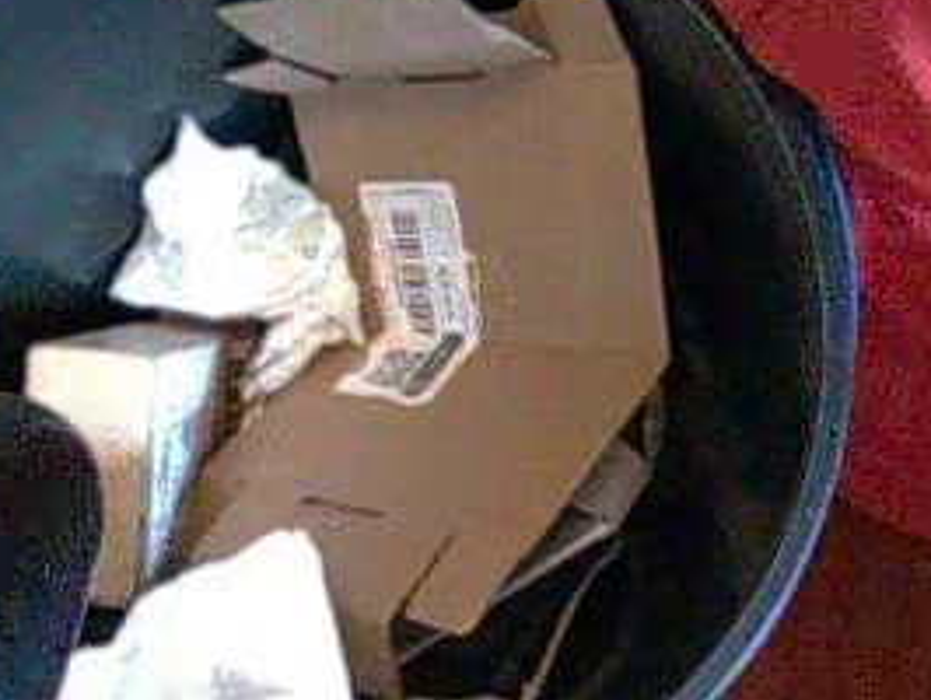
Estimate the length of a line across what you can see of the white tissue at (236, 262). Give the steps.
Real size ≈ 8.9 cm
Edges: (145, 190), (337, 342)
Size in pixels = √((337 − 145)² + (342 − 190)²) = 245 px
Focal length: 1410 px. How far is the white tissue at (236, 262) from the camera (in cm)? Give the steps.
Depth = focal length × real size / size in pixels = 1410 × 8.9 / 245 = 51.2 cm
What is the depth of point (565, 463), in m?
0.44
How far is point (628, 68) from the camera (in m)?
0.42
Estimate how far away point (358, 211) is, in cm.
52.3
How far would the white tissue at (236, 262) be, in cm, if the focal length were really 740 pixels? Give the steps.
Depth = focal length × real size / size in pixels = 740 × 8.9 / 245 = 26.9 cm
